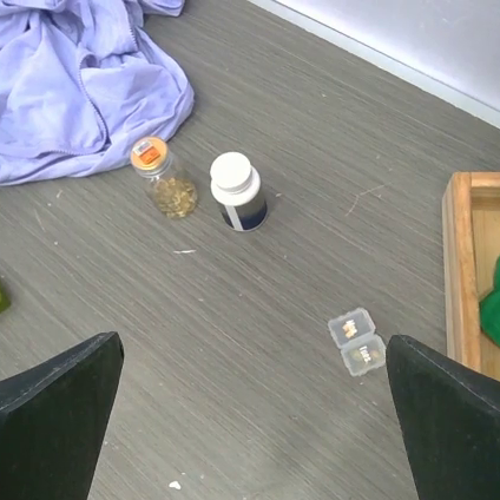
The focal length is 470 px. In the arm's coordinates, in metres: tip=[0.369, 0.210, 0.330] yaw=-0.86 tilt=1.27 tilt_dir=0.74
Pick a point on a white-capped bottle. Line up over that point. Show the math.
White-capped bottle: pixel (235, 179)
Going straight down, the gripper lands at: (295, 432)
Error right in the image ~ -0.045 m
Error up in the image ~ 0.221 m
Image right, in the arm's axes = (cos(yaw), sin(yaw)) = (cos(-0.86), sin(-0.86)) = (0.652, -0.758)
Image up, in the arm's axes = (-sin(yaw), cos(yaw)) = (0.758, 0.652)
Move = error right * image right + error up * image up = -0.045 * (0.652, -0.758) + 0.221 * (0.758, 0.652) = (0.138, 0.178) m
Goal = tip + move = (0.369, 0.210) + (0.138, 0.178) = (0.507, 0.388) m
Length of the move = sqrt(0.138**2 + 0.178**2) = 0.225 m
Lined up before the move (within 0.02 m)? 0.225 >= 0.02, so no
